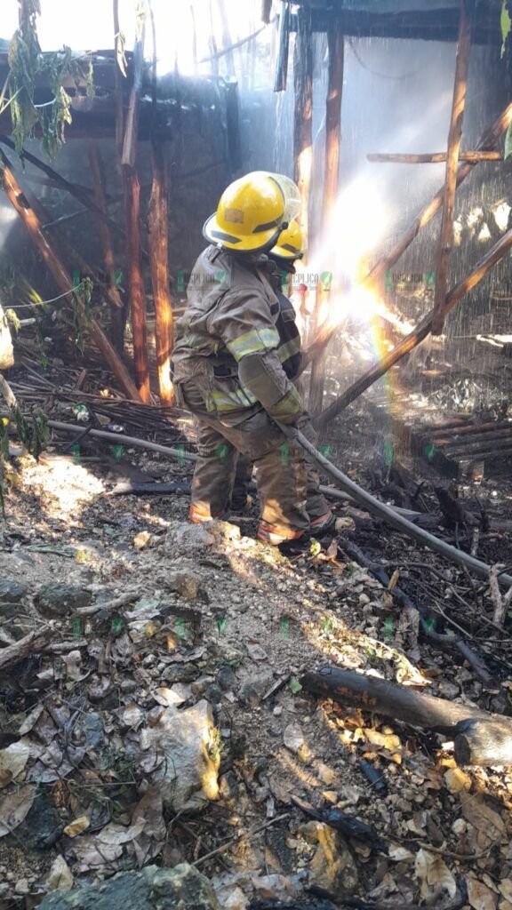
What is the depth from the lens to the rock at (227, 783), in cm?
250.6
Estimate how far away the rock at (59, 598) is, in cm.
307.8
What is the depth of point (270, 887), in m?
2.203
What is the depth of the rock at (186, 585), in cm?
352.7
